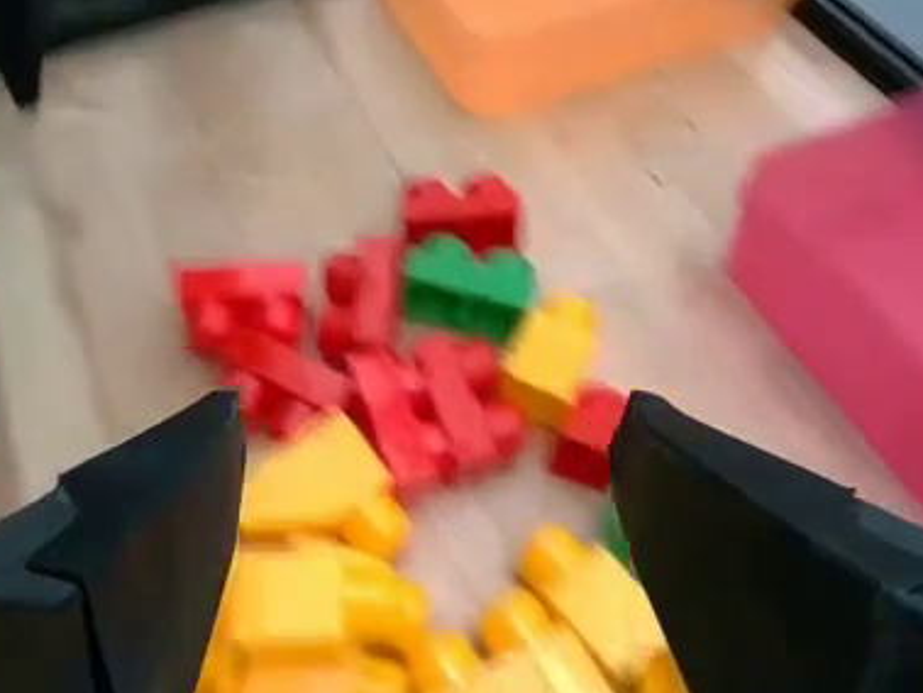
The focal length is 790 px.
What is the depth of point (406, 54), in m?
0.520
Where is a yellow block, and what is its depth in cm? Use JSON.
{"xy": [548, 359], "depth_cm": 35.6}
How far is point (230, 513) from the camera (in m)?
0.095
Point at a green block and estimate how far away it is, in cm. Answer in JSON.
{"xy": [467, 294], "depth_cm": 37.5}
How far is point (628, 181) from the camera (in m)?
0.453
